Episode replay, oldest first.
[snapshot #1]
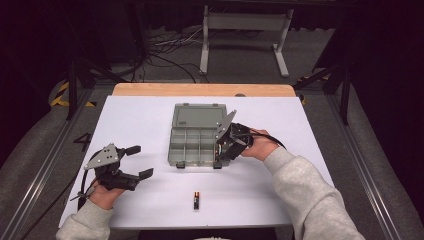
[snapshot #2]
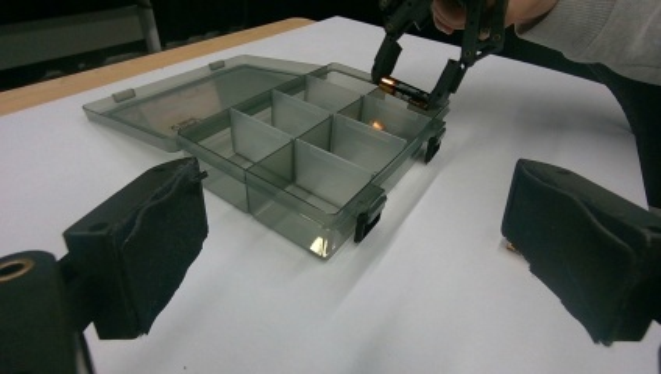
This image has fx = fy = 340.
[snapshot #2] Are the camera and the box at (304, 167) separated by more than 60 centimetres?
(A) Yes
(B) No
(B) No
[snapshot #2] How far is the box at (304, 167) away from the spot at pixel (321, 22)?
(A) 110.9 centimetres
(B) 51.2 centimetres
(B) 51.2 centimetres
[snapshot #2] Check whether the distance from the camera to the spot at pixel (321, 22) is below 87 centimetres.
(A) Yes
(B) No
(A) Yes
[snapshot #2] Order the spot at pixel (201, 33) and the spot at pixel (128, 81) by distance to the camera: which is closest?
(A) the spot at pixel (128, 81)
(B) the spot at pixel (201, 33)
(A) the spot at pixel (128, 81)
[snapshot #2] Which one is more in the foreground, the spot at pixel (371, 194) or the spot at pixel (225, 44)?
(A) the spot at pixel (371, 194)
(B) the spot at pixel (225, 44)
(A) the spot at pixel (371, 194)
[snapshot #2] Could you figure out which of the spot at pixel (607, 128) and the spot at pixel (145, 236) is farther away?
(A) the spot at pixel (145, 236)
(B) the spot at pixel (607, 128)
(B) the spot at pixel (607, 128)
